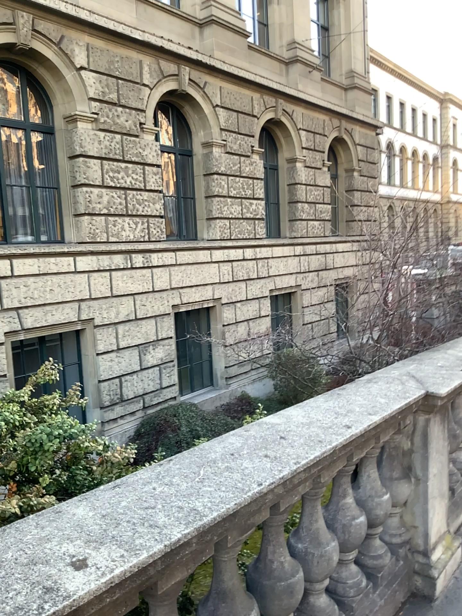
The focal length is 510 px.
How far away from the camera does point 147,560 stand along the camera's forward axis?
102 centimetres

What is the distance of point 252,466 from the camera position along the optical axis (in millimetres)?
1423

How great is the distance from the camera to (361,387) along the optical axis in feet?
7.67

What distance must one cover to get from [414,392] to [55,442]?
1.44 meters

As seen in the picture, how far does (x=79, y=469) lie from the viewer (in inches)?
80.6

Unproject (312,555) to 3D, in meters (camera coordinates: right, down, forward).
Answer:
(0.31, 0.94, 1.88)

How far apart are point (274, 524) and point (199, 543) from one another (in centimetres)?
45

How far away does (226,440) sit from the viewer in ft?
5.30

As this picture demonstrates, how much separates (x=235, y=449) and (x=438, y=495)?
4.99 ft

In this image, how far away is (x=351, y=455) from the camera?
2.09 m

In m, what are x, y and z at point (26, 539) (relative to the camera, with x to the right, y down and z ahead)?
(-0.42, 0.49, 1.04)

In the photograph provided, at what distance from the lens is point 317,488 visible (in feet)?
6.18

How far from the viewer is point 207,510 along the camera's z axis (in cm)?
119

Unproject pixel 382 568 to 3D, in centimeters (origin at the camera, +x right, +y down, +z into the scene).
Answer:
(69, 121, 231)

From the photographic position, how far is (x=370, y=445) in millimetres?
2203
